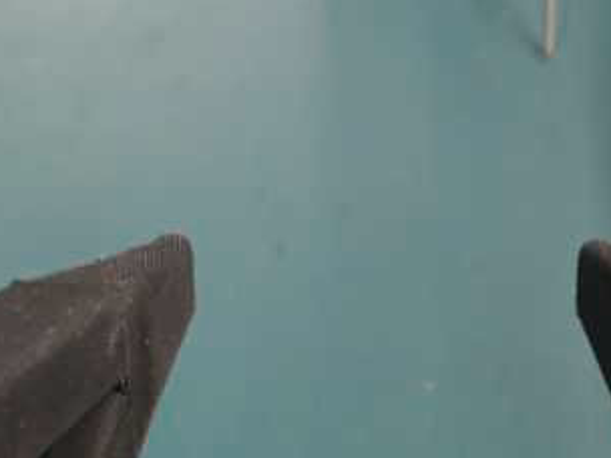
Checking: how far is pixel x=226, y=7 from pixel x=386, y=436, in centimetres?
That's roughly 11.5 cm.
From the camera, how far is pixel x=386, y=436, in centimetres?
Roughly 26.4 cm from the viewpoint.
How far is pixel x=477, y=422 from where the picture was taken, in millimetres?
265 mm, roughly.
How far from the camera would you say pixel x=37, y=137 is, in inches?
Depth: 11.7 in.
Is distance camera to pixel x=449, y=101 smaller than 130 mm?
No.
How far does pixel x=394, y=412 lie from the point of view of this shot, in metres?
That's 0.267 m.
